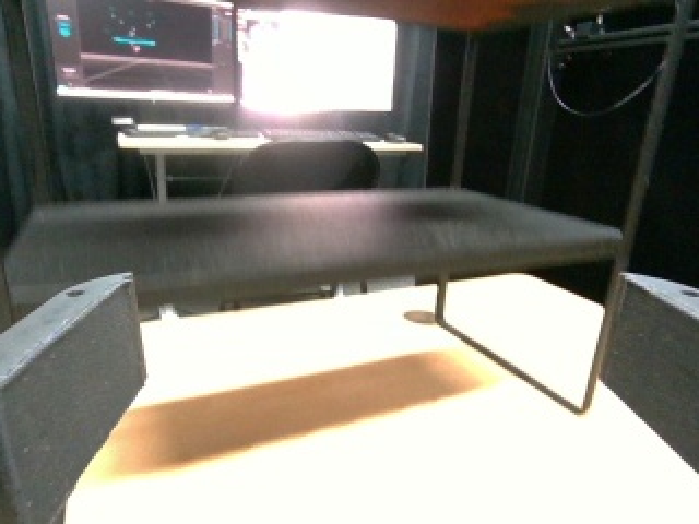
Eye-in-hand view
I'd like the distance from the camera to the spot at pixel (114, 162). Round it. 78 in.
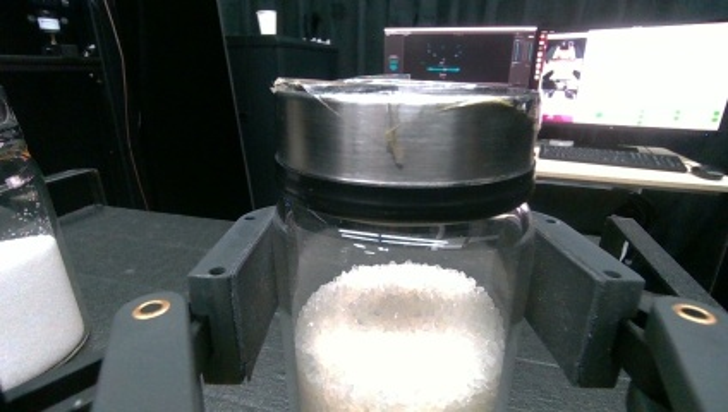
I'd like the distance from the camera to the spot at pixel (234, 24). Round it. 86 in.
